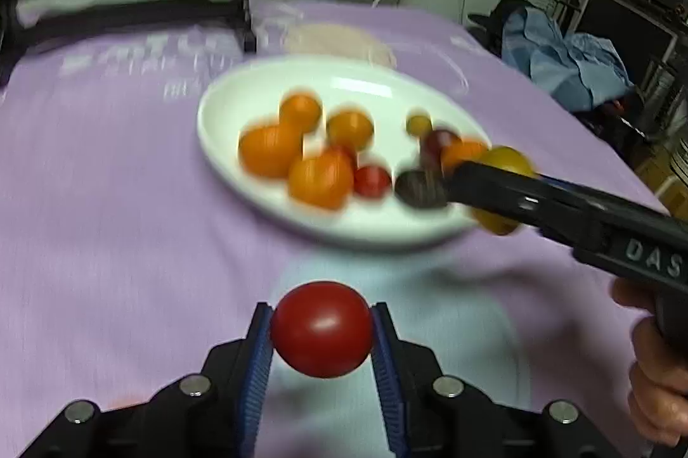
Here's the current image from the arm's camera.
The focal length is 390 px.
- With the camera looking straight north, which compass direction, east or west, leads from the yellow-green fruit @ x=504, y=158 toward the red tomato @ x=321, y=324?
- west
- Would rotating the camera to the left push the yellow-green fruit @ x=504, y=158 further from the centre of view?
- yes
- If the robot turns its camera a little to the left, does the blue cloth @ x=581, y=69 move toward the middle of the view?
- no
